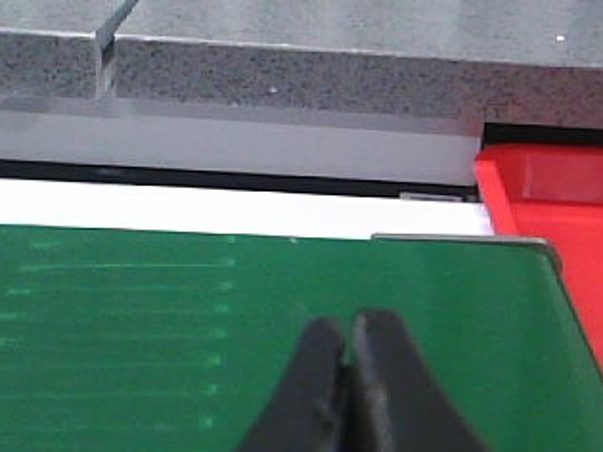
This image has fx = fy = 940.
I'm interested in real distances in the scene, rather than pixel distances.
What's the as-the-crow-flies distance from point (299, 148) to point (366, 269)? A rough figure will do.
21cm

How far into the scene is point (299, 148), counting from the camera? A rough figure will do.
57cm

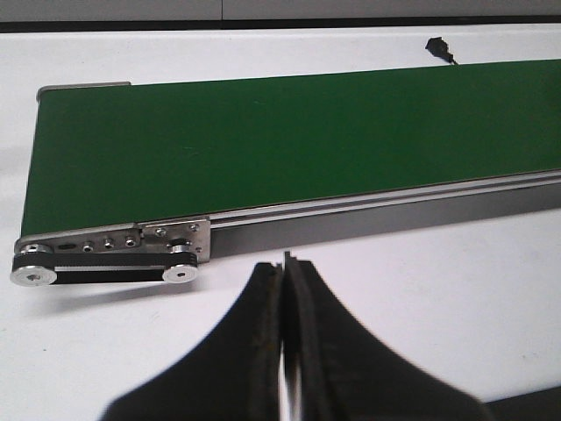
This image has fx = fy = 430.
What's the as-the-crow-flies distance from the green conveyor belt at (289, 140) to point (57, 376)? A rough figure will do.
25cm

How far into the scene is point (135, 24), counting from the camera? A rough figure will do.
56cm

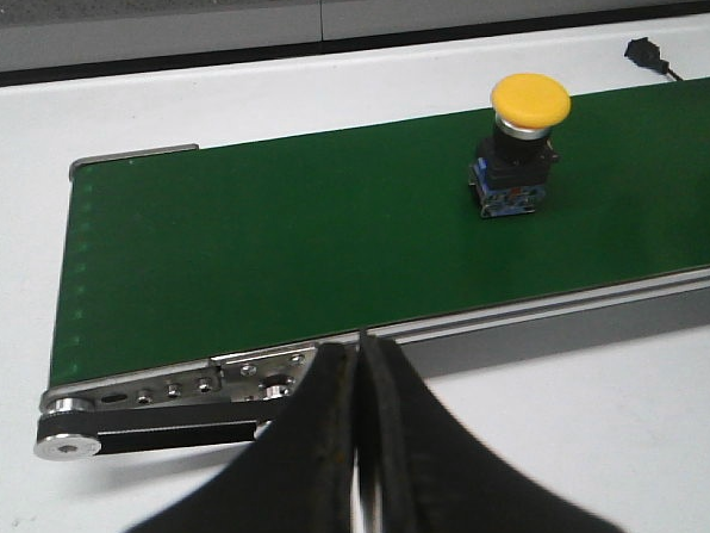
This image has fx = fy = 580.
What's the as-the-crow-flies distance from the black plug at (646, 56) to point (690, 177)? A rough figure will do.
23cm

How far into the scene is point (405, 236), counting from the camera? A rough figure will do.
33cm

